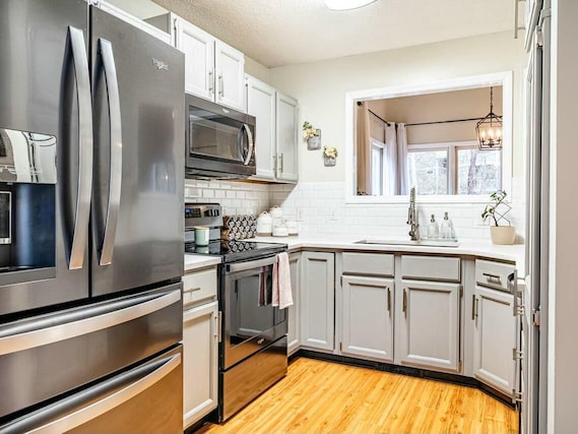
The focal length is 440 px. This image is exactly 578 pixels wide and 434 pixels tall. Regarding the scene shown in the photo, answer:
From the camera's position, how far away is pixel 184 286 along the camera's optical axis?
1984mm

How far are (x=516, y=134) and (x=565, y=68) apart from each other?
9.10 feet

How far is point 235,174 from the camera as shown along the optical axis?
279 cm

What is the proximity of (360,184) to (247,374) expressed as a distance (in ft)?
8.41

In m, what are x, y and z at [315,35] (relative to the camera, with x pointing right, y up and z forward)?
(0.20, 1.38, 3.34)

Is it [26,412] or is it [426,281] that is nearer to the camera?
[26,412]

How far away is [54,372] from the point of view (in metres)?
1.23

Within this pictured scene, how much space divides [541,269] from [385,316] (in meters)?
2.06

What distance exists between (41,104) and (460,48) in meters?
3.13

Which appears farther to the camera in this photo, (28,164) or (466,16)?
(466,16)

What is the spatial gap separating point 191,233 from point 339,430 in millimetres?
1474

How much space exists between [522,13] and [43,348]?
10.9 ft

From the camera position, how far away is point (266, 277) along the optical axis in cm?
268

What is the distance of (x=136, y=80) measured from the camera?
1.51 meters

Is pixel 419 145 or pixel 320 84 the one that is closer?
pixel 320 84

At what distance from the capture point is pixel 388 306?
118 inches

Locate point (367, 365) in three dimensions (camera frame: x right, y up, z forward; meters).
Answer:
(0.56, -1.06, 3.14)

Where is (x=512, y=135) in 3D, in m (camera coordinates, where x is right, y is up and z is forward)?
(1.63, 0.59, 3.21)

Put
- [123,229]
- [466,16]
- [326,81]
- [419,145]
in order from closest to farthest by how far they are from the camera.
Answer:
1. [123,229]
2. [466,16]
3. [326,81]
4. [419,145]

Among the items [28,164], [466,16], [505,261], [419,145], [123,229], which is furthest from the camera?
[419,145]

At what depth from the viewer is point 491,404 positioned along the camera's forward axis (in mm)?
2561

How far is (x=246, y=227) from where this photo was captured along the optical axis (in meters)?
3.53

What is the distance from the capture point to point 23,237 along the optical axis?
1.22 metres
